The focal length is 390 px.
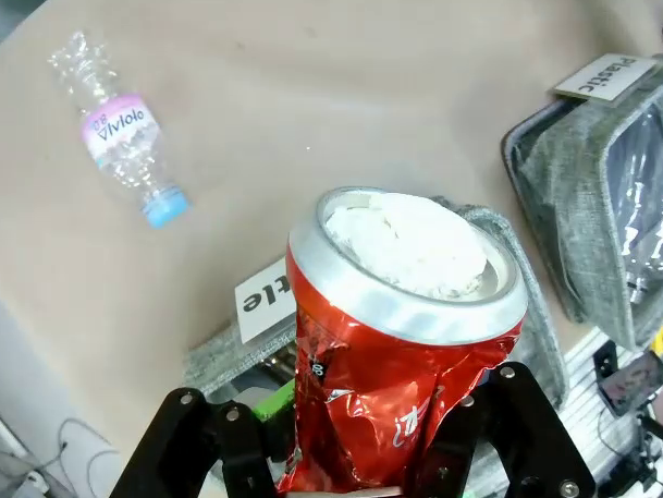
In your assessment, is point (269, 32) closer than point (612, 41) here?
Yes

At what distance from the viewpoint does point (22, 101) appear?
0.807 ft

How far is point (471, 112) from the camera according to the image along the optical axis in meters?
0.32

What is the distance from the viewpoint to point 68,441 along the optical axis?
0.30 m

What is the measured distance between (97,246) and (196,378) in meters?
0.13

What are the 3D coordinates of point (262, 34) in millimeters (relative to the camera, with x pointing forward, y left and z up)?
(276, 54, 169)

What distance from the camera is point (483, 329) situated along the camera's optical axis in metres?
0.08

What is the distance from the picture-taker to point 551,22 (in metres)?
0.31

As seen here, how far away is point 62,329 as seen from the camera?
11.22 inches

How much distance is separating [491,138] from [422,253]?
0.28 metres

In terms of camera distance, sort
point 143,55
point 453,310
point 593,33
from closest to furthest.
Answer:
1. point 453,310
2. point 143,55
3. point 593,33

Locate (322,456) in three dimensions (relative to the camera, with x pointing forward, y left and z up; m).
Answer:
(0.090, 0.002, -0.052)

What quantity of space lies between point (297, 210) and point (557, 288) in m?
0.27

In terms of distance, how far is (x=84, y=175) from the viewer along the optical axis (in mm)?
270

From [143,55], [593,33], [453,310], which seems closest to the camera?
[453,310]

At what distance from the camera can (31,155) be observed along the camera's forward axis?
0.26 m

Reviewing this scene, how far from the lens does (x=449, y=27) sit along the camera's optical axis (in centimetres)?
29.9

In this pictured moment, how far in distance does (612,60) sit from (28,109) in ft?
1.83

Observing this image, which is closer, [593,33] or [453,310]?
[453,310]

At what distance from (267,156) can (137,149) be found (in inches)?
3.95

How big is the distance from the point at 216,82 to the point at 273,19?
6.9cm

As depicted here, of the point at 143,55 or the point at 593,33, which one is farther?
the point at 593,33

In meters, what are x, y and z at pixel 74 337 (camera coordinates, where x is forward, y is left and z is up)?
(0.288, 0.224, -0.076)
